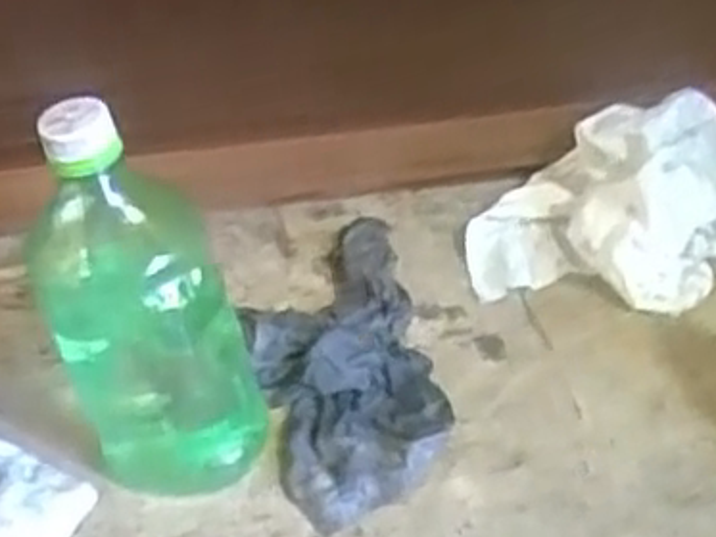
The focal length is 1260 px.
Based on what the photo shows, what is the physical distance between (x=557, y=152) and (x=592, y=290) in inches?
4.33

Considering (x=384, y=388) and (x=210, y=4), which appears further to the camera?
(x=210, y=4)

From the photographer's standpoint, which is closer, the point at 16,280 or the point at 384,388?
the point at 384,388

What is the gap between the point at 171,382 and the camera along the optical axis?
0.581 m

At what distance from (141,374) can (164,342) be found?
0.071ft

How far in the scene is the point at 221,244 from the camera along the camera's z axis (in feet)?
2.510

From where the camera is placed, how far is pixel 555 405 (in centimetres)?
66.9

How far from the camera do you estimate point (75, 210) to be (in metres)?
0.577

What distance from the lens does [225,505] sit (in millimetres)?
609

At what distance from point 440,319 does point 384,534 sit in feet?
0.516

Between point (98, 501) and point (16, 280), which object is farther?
point (16, 280)

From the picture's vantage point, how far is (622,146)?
0.747m

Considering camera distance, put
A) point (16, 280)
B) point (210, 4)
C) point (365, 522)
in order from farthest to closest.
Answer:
point (210, 4) → point (16, 280) → point (365, 522)

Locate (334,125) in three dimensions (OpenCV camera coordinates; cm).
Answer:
(-1.4, -8.3, 75.0)

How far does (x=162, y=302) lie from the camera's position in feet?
1.781

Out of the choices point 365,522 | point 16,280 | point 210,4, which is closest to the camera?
point 365,522

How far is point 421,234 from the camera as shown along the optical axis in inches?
30.32

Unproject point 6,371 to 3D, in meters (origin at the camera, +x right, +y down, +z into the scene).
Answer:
(-0.192, 0.056, 0.686)

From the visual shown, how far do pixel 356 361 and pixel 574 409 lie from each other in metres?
0.119

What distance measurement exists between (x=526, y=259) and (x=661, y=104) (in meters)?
0.116

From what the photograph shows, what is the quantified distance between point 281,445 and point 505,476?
11.4 cm

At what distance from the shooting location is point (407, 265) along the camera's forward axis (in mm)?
748

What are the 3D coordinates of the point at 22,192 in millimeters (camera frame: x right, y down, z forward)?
(-194, -43, 734)
